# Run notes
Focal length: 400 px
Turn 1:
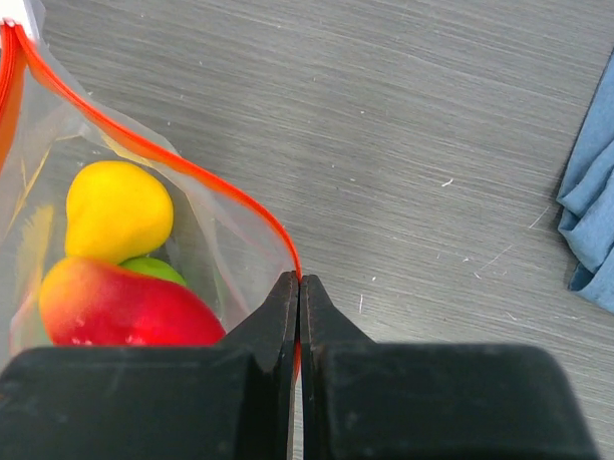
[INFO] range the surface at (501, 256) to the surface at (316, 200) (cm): 18
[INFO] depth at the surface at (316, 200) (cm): 36
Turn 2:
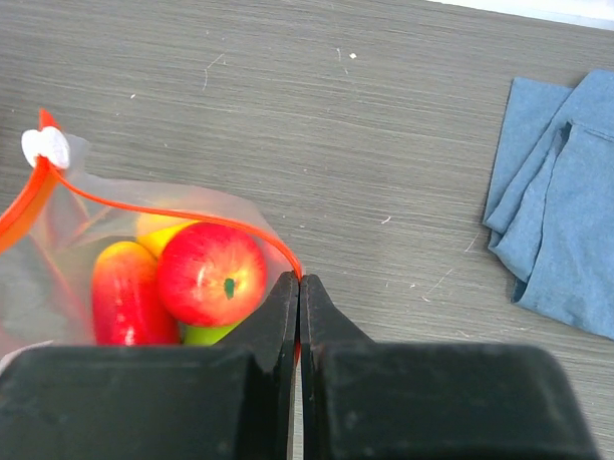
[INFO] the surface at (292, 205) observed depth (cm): 41
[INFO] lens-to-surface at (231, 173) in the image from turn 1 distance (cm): 35
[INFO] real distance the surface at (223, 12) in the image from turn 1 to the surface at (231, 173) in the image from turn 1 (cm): 15
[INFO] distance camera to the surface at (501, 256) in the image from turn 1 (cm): 36
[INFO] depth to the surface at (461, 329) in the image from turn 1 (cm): 35
